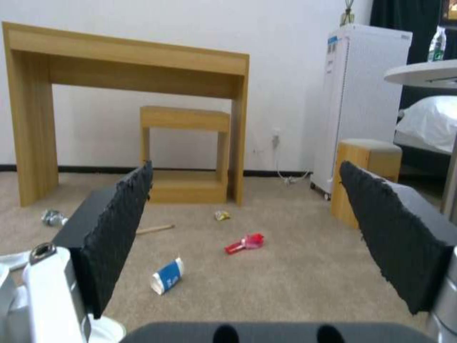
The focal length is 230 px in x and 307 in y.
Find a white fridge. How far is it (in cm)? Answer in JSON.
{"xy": [359, 108], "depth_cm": 178.5}
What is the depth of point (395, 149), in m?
1.494
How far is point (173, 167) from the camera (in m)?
2.135
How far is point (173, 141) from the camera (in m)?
2.099
